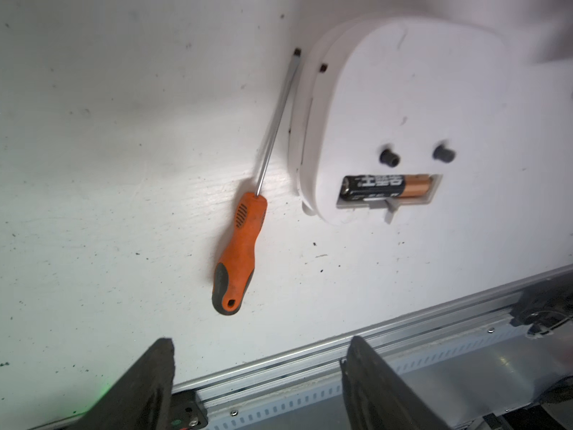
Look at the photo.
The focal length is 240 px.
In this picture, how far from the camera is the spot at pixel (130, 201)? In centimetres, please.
About 12.9 cm.
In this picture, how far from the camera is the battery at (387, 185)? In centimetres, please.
About 12.7 cm.
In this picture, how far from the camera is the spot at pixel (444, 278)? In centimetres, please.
About 26.9 cm.
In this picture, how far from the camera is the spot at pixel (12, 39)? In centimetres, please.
About 8.3 cm.
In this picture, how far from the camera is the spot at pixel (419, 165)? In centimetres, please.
About 12.5 cm.
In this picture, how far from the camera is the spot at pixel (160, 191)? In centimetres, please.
About 13.1 cm.
